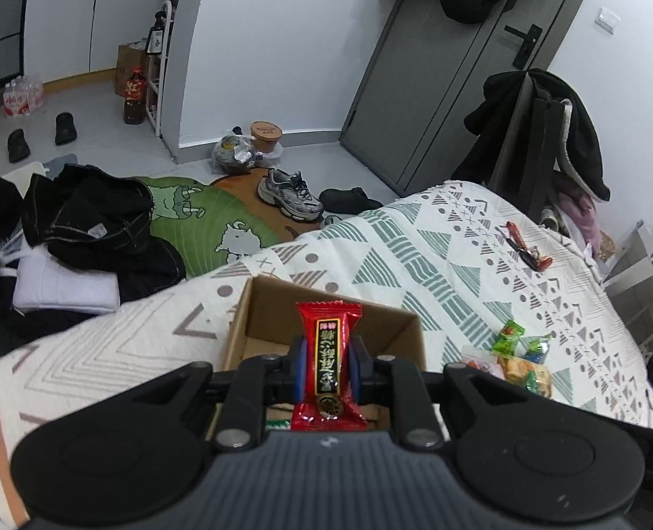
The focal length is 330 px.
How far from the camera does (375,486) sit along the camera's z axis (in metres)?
0.046

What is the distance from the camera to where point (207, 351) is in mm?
292

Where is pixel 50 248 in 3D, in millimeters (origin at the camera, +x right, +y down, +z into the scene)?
(-661, -40, 564)

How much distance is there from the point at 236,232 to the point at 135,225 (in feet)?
1.175

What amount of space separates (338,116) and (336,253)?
140.8 cm

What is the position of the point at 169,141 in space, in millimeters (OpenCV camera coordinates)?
(-671, -530, 1198)

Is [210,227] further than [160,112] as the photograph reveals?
No

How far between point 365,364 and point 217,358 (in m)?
0.224

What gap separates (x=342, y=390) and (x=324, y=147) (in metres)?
1.683

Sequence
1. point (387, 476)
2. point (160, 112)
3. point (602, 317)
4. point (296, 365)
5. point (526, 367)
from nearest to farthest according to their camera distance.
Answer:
point (387, 476)
point (296, 365)
point (526, 367)
point (602, 317)
point (160, 112)

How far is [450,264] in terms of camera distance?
505 mm

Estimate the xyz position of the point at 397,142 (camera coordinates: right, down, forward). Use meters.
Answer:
(0.350, -0.605, 1.492)

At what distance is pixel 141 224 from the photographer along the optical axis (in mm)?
778

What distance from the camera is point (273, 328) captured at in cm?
30.9

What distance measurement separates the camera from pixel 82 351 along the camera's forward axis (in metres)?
0.238

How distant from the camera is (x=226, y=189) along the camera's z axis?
3.824 ft

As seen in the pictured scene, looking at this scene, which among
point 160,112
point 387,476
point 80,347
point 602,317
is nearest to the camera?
point 387,476

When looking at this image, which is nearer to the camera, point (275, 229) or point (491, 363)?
point (491, 363)

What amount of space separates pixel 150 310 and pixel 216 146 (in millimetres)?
1036

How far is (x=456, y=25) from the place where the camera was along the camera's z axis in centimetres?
102.6

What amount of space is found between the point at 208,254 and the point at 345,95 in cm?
111.5

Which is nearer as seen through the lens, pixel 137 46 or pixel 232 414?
pixel 232 414

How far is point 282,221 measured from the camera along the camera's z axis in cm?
113.5
